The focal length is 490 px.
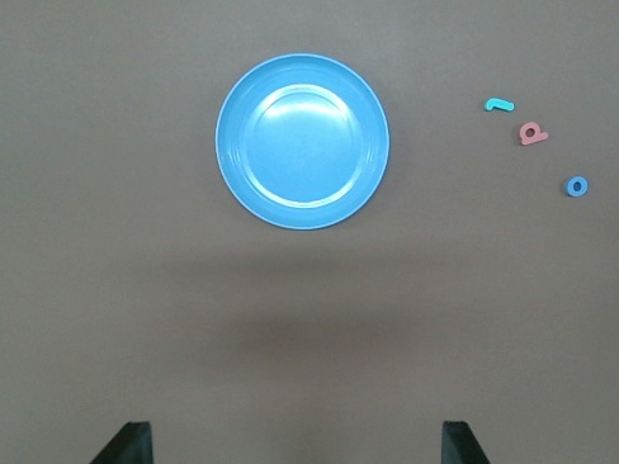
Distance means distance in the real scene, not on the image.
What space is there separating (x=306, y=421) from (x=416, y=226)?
0.985 feet

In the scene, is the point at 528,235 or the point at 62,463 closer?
the point at 528,235

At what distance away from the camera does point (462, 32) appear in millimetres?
562

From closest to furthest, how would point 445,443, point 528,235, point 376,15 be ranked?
point 445,443 → point 376,15 → point 528,235

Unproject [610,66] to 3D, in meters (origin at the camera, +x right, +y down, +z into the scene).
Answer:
(0.355, -0.195, 0.566)

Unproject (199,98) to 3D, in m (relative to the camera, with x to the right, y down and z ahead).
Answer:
(-0.127, -0.156, 0.582)

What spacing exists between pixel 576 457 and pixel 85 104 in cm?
78.9

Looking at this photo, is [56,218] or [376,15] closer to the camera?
[376,15]

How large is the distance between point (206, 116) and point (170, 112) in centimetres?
4.2

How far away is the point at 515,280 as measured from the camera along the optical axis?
0.61m

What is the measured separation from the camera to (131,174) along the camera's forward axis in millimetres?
599

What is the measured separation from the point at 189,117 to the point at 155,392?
358 mm

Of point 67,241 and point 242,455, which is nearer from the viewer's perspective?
point 67,241

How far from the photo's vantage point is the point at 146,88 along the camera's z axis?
58.1 cm

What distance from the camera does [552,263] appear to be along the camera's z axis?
0.61 metres

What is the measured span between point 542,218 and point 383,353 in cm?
26.3

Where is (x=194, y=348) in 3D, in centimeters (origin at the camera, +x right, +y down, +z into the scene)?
(-14.8, 15.1, 63.8)

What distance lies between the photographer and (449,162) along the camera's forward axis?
1.934ft

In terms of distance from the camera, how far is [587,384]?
25.12 inches

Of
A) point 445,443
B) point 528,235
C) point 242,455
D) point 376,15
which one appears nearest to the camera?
point 445,443

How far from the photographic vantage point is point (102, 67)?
578 millimetres

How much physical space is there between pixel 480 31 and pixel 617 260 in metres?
0.34

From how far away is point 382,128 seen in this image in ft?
1.85
